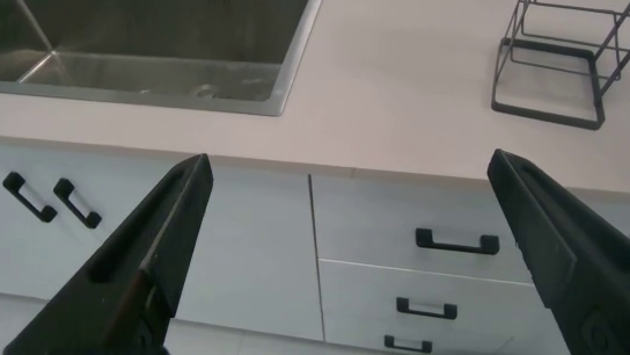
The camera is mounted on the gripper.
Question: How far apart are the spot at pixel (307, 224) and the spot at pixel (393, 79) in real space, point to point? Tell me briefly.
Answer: Roughly 227 millimetres.

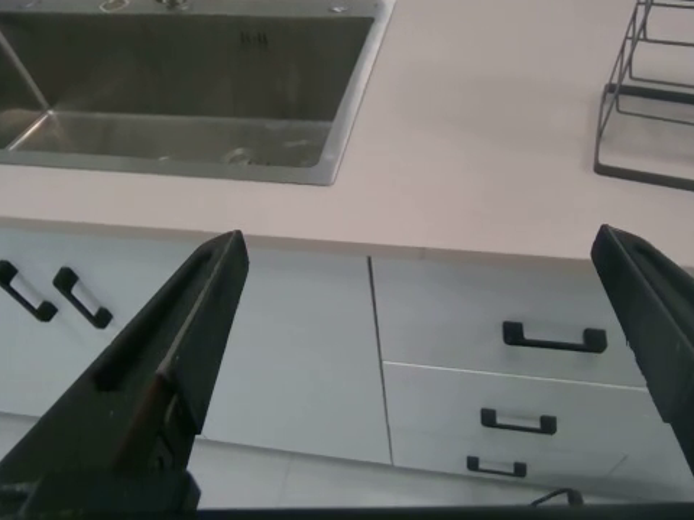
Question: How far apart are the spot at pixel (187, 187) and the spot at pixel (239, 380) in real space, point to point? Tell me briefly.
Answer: Roughly 354 millimetres.

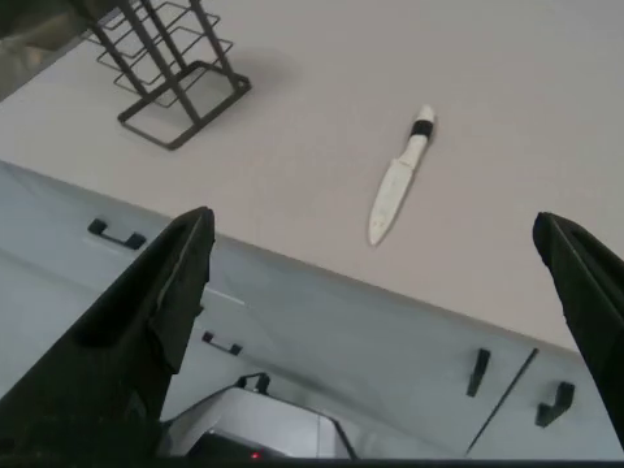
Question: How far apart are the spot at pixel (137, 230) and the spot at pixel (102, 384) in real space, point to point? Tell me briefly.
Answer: Roughly 654 millimetres.

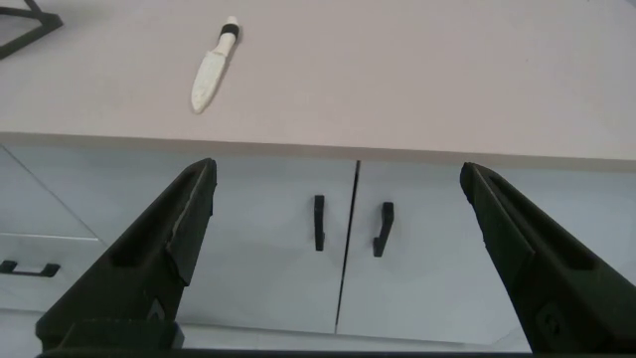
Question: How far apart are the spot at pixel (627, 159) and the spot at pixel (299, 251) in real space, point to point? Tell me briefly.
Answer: Roughly 401 millimetres.

